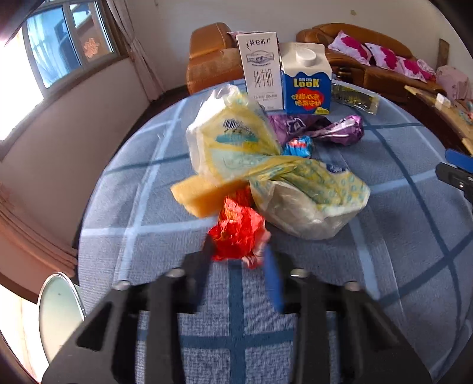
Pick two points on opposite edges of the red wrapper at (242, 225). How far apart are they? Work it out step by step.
Actual size ≈ 4.6 cm
Edges: (230, 258), (252, 198)
Size in the image = √((252 - 230)² + (258 - 198)²) = 64 px
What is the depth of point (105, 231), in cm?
16.9
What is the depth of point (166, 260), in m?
0.14
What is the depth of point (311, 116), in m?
0.19
